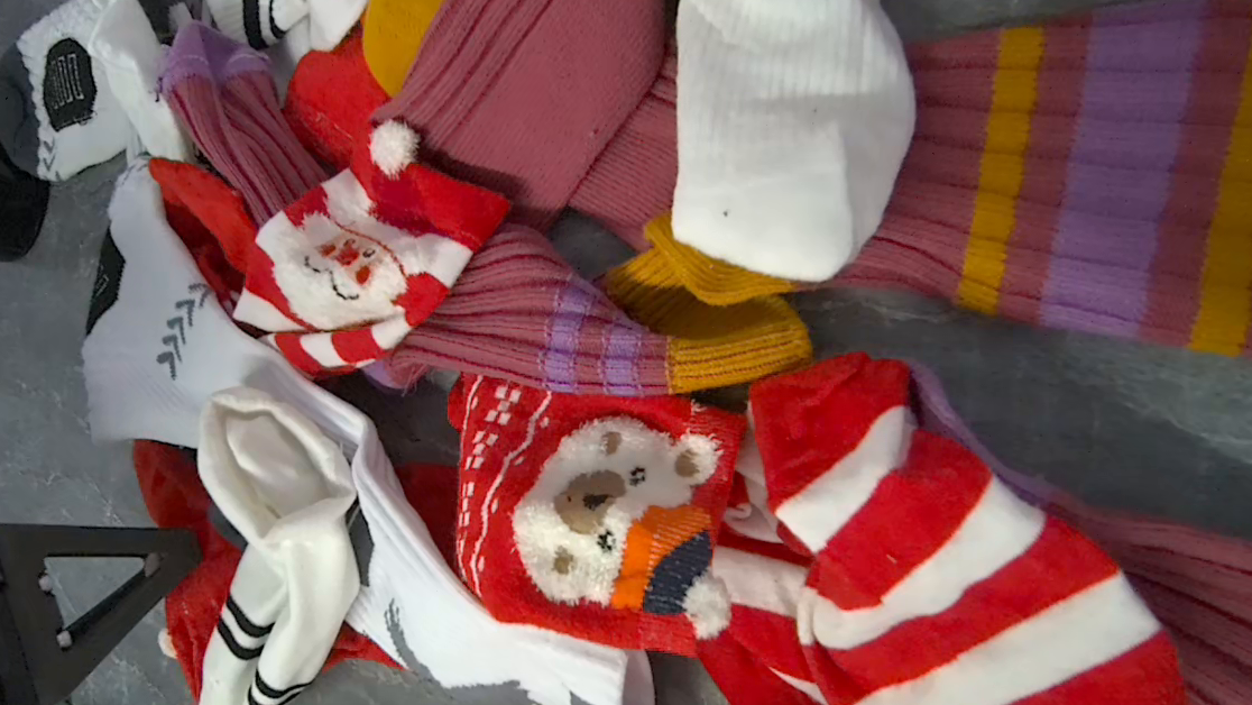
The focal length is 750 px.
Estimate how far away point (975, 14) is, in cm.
21.0
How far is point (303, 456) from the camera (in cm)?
28.3
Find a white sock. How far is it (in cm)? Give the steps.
Position in the image: (797, 84)
Edge pixels: (680, 64), (898, 38)
Span in the image = √((898 − 680)² + (64 − 38)²) = 220 px
Physical span ≈ 5.7 cm
Depth = focal length × physical span ÷ span in the image = 750 × 5.7 ÷ 220 = 19.4 cm
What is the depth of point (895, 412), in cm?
17.6
